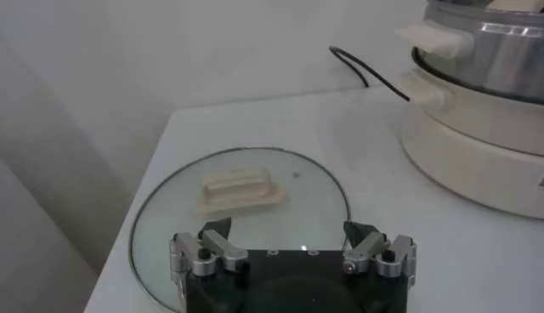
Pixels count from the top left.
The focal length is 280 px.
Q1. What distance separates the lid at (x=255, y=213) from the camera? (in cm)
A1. 36 centimeters.

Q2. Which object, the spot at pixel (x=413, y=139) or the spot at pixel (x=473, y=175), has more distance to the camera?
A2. The spot at pixel (x=413, y=139).

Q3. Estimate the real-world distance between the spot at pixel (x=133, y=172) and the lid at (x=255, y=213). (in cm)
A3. 47 centimeters.

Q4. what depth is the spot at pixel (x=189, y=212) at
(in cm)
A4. 37 centimeters.

